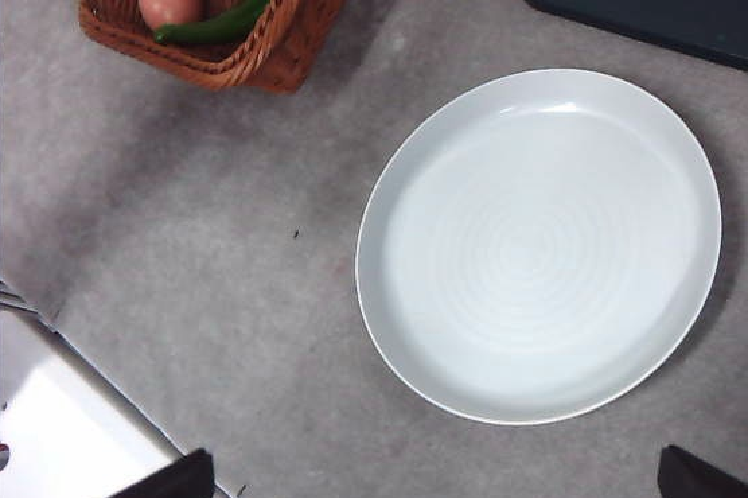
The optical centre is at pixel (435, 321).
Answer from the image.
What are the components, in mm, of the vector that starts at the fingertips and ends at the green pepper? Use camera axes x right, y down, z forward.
(-134, -222, 274)

